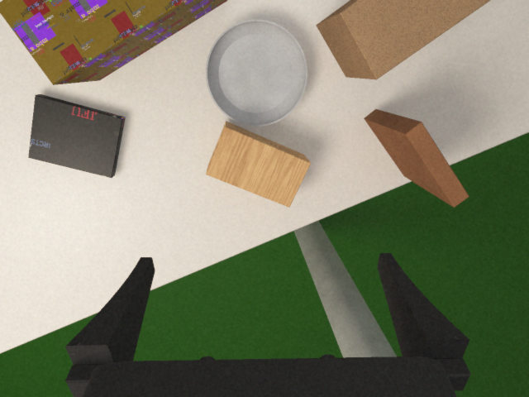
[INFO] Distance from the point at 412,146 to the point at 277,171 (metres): 0.156
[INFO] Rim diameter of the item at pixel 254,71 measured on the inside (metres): 0.116
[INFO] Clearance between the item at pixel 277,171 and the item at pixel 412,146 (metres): 0.091
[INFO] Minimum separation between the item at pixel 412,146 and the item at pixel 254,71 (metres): 0.091
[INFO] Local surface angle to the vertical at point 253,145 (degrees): 89
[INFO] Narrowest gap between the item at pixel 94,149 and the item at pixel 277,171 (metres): 0.112
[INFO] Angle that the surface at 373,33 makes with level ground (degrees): 0
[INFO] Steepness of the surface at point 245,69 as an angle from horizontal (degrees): 0
